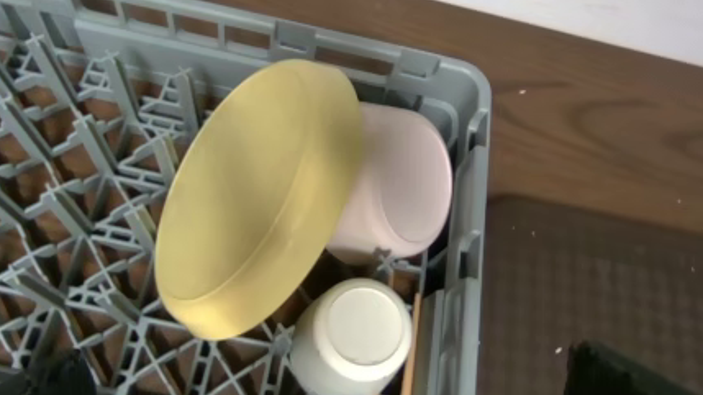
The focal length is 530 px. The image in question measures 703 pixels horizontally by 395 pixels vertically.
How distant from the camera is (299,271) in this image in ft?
0.858

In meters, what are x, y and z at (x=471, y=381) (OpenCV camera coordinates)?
(0.068, 0.104, 0.309)

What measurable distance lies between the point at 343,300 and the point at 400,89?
0.193 meters

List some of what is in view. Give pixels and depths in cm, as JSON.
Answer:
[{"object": "plate", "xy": [254, 200], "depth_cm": 28.3}]

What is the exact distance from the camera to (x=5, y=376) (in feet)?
1.137

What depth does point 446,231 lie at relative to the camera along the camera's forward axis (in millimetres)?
412

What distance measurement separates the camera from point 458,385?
12.25 inches

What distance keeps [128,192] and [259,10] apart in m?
0.223

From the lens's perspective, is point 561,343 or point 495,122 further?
point 495,122

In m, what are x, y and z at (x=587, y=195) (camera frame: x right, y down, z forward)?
(0.213, -0.002, 0.492)

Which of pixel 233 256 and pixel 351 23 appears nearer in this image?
pixel 233 256

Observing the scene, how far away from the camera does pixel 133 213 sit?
384mm

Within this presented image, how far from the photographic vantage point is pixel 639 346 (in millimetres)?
440

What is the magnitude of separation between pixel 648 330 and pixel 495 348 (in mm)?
134

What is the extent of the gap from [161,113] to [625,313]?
419mm

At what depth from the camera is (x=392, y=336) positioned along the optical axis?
30.2 cm

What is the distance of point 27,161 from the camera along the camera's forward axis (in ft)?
1.314
